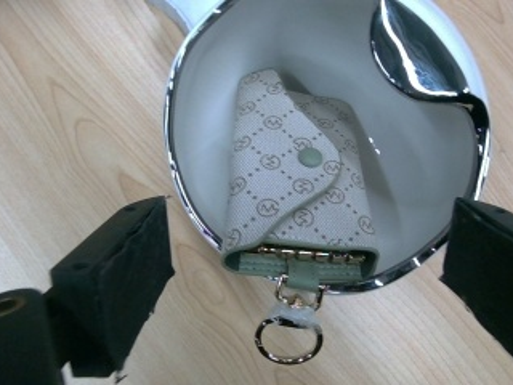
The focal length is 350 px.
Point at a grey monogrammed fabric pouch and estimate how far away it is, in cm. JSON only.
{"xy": [298, 215], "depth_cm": 13.9}
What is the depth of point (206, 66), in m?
0.15
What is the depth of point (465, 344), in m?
0.23
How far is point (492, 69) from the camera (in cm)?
24.9
